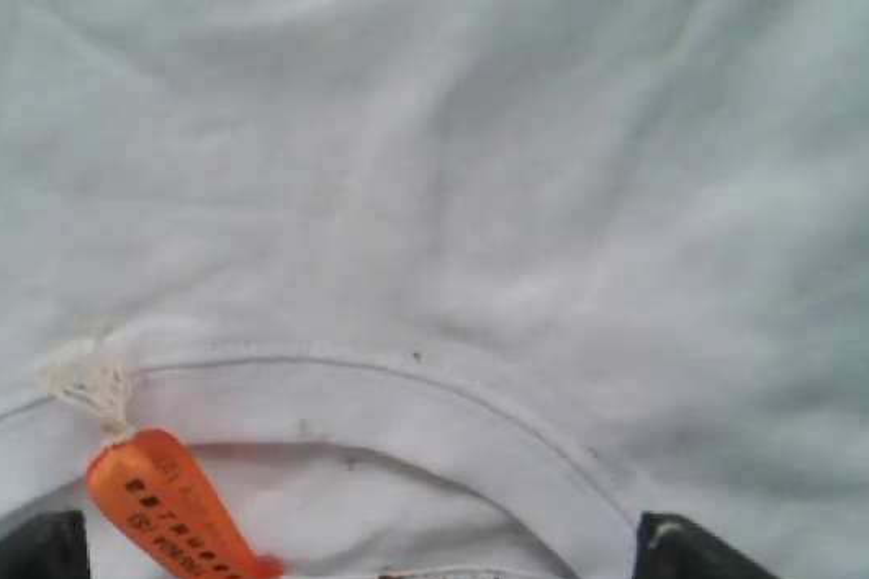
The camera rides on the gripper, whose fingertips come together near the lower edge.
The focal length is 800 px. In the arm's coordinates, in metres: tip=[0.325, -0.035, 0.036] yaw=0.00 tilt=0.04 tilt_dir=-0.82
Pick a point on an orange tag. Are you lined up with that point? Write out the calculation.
Orange tag: at (149, 483)
Going straight down, the gripper lands at: (359, 416)
Gap right in the picture ≈ -0.039 m
Gap up in the picture ≈ -0.004 m
Picture right, in the arm's axes = (cos(yaw), sin(yaw)) = (cos(0.00), sin(0.00)) = (1.000, 0.000)
Picture up, in the arm's axes = (-sin(yaw), cos(yaw)) = (0.000, 1.000)
Move = gap right · picture right + gap up · picture up = -0.039 · (1.000, 0.000) + (-0.004) · (0.000, 1.000) = (-0.039, -0.004) m
New position = tip + move = (0.325, -0.035) + (-0.039, -0.004) = (0.286, -0.039) m
Distance to move = √((-0.039)² + (-0.004)²) = 0.039 m
Lined up (within 0.02 m)? 0.039 ≥ 0.02, so no
